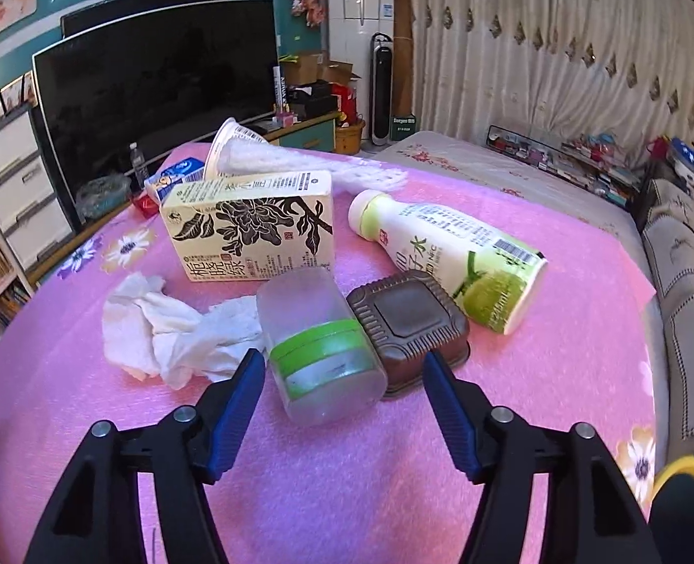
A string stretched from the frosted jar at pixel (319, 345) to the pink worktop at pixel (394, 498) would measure 8.6 cm.
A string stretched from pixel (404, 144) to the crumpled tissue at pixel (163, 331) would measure 208.4 cm.
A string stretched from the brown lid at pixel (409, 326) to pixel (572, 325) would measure 14.0 cm.
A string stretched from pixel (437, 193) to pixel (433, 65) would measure 258.5 cm.
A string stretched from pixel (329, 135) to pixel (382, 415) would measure 209.9 cm.
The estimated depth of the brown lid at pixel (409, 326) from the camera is 15.7 cm.
